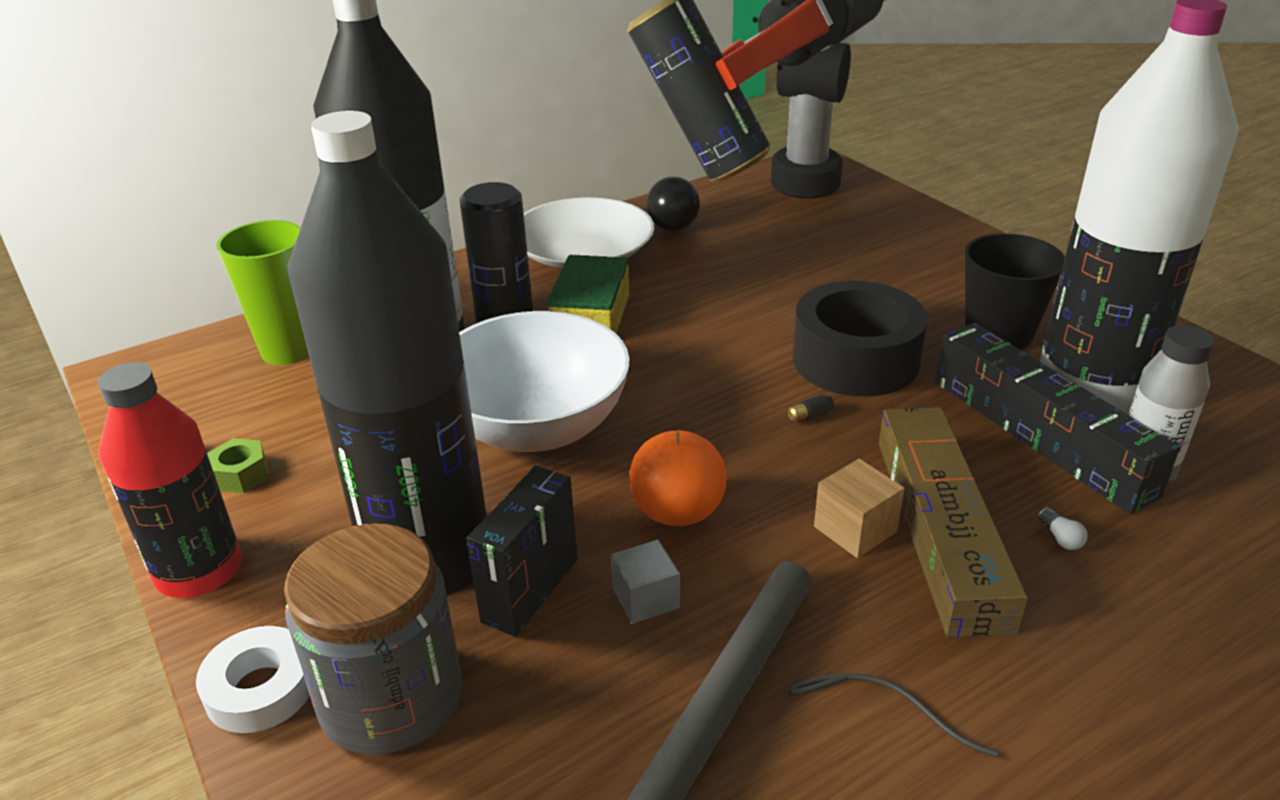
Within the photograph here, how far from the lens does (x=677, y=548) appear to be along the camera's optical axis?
72.1 cm

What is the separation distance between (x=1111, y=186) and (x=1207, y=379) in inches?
5.87

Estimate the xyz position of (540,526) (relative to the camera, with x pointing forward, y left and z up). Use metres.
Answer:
(0.649, 0.062, -0.079)

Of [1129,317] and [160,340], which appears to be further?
[160,340]

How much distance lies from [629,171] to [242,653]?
0.929 metres

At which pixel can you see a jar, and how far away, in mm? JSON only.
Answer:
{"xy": [374, 637], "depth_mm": 537}

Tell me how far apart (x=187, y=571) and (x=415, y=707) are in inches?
8.30

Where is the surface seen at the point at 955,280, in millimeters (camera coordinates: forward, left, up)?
(1010, -306, 116)

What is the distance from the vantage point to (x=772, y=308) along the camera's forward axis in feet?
3.203

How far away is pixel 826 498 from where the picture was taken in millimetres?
711

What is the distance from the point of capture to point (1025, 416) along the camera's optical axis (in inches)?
31.27

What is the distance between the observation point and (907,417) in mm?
778

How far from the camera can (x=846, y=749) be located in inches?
23.13

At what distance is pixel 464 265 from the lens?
3.472ft

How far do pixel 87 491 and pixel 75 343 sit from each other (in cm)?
75.6

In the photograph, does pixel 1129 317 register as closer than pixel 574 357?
Yes

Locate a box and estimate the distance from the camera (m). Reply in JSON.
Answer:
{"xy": [523, 549], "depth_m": 0.637}

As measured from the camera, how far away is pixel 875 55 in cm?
349.3

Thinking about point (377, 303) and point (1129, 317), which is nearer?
point (377, 303)
